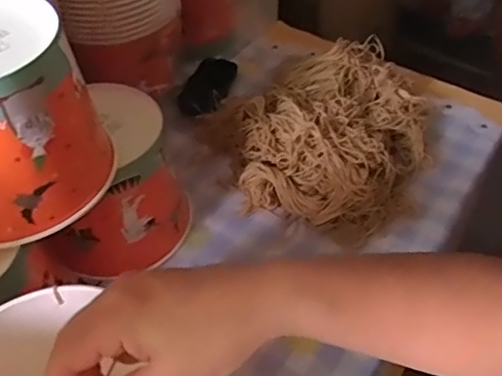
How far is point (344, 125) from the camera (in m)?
0.65
